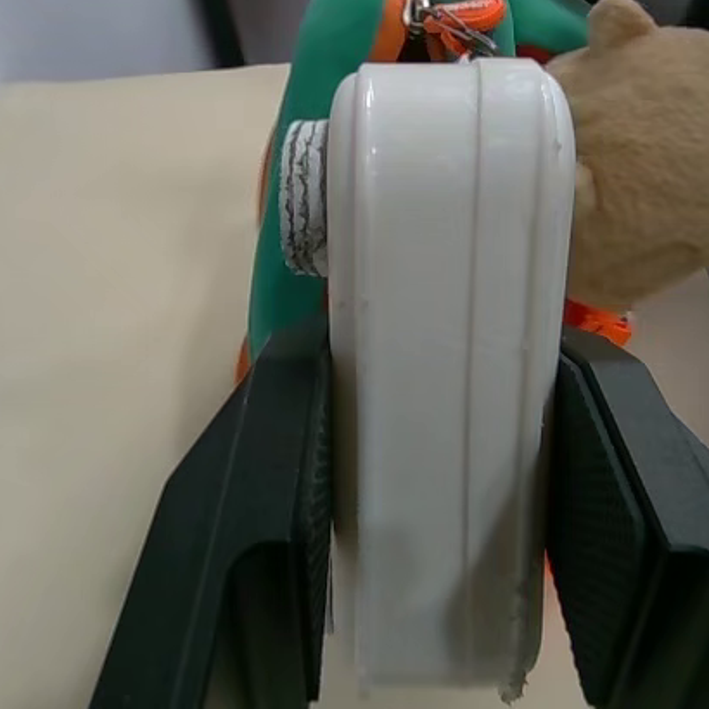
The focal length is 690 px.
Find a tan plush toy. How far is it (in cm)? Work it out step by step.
Location: (668, 102)
Edge pixels: (651, 19), (677, 280)
Size in pixels = sqrt((677 - 651)^2 + (280 - 19)^2) = 262 px
Physical size ≈ 7.0 cm
Depth = focal length * physical size / size in pixels = 690 * 7.0 / 262 = 18.4 cm
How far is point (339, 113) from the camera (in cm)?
7.6
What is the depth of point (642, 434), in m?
0.065
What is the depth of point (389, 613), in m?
0.079
